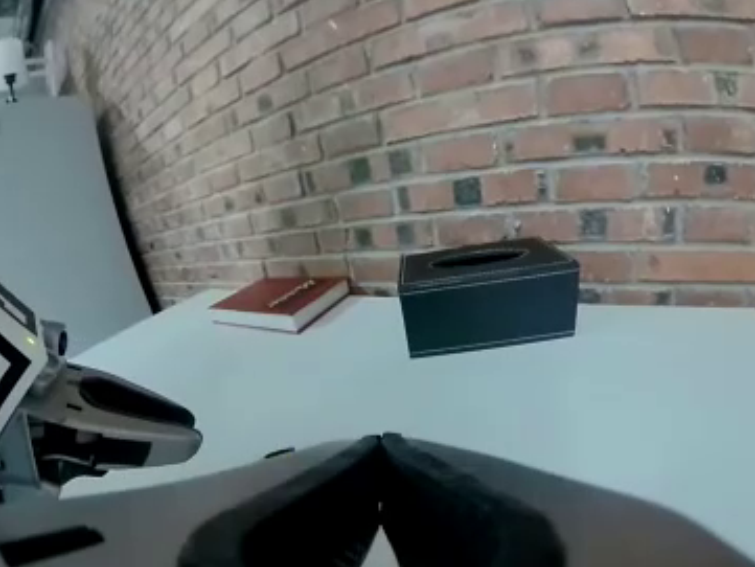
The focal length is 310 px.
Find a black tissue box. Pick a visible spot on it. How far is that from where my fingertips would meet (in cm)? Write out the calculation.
Where the fingertips would meet: pixel (367, 426), depth ~ 10.7 cm
Black tissue box: pixel (496, 293), depth ~ 32.9 cm
Forward = object depth - fingertip depth = 32.9 - 10.7 = 22.2 cm
Right of the fingertips ~ 12.4 cm
Down from the fingertips ~ -3.5 cm
Straight-line distance = sqrt(forward**2 + right**2 + down**2) = sqrt(22.2**2 + 12.4**2 + (-3.5)**2) = 25.7 cm
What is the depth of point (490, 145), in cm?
40.9
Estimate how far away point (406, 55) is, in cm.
40.6
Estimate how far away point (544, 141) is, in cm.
37.5
